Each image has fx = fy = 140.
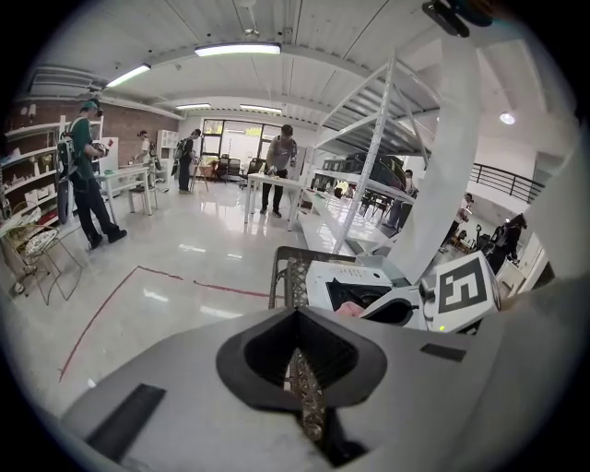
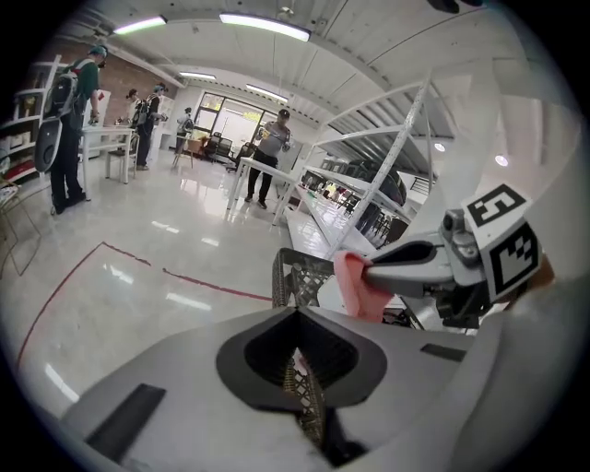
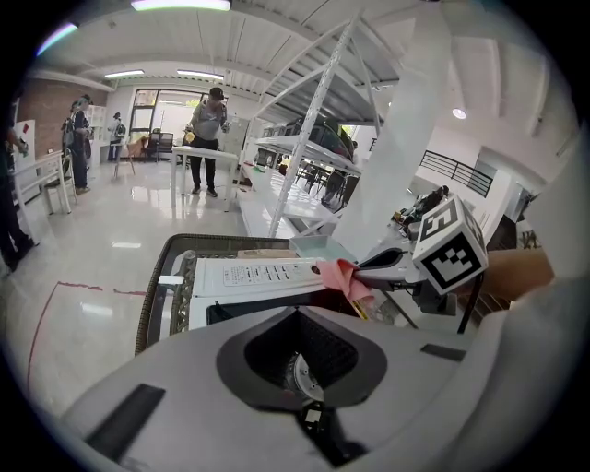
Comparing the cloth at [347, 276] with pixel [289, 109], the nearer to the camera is the cloth at [347, 276].
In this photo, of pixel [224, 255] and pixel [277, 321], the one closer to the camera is pixel [277, 321].
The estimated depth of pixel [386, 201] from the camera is 729 mm.
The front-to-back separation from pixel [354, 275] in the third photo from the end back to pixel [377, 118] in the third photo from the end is 224 mm.
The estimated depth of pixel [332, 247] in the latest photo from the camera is 518 mm.
